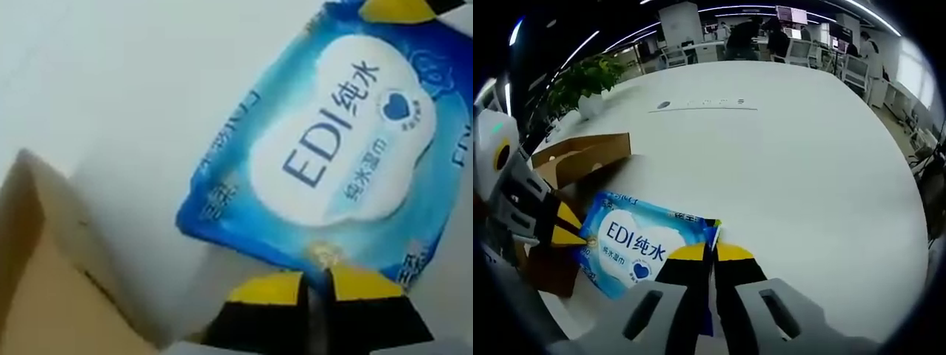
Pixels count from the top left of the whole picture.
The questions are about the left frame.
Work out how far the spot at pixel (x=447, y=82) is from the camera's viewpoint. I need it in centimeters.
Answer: 13.7 cm.
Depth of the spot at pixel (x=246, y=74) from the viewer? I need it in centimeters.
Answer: 19.8 cm.
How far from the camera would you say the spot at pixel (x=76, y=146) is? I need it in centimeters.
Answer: 21.3 cm.
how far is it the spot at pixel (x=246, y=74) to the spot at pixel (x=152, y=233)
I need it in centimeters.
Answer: 11.8 cm.
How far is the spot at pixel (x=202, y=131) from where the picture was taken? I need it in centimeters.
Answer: 19.4 cm.
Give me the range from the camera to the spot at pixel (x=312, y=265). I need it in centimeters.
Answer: 12.7 cm.
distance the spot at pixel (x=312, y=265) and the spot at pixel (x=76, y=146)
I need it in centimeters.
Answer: 18.5 cm.
